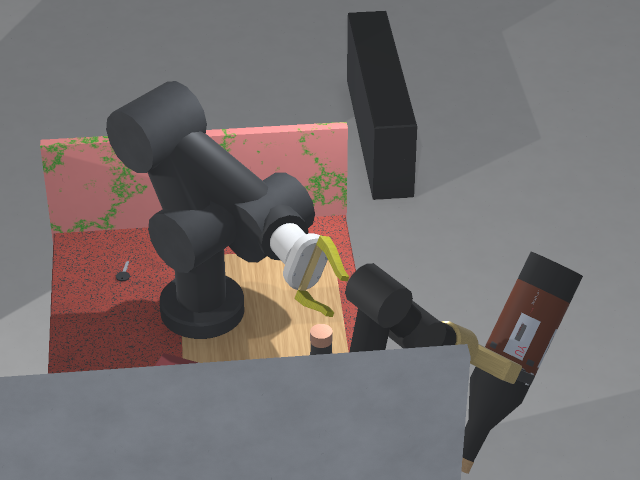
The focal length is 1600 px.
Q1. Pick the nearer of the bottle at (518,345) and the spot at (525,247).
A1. The bottle at (518,345)

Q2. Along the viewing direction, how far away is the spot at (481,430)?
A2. ~2.10 m

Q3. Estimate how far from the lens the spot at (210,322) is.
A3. ~2.57 m

